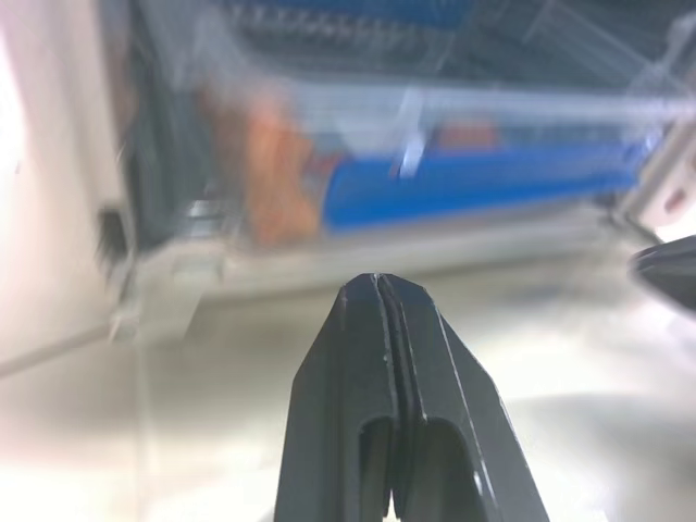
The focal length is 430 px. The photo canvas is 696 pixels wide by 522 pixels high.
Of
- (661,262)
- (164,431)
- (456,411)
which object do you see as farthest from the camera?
(661,262)

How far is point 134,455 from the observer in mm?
113

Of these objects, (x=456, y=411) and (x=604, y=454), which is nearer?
(x=456, y=411)

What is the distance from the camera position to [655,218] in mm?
231

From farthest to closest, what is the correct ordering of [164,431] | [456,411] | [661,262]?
1. [661,262]
2. [164,431]
3. [456,411]

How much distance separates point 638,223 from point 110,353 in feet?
0.851

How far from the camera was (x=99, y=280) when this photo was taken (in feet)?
0.463

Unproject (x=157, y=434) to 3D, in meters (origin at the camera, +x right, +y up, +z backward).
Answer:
(-0.053, -0.048, -0.118)

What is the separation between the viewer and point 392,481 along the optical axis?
6.2cm

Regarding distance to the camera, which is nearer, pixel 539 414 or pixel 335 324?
pixel 335 324

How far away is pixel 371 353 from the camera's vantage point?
0.217ft

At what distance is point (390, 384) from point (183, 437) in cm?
8.3

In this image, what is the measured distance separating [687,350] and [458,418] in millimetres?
182

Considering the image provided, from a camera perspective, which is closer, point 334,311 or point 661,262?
point 334,311

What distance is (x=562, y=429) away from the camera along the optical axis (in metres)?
0.142

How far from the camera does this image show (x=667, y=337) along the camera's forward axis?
18.7 centimetres

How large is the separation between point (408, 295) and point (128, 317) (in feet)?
0.340

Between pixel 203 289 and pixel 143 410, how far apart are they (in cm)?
4.2

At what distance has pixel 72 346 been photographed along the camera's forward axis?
0.131m

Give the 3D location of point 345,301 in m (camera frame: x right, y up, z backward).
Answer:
(-0.001, -0.007, -0.077)

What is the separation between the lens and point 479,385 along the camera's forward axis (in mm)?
64

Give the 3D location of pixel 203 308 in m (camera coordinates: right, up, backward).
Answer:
(-0.048, -0.015, -0.143)

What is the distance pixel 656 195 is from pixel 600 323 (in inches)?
3.70
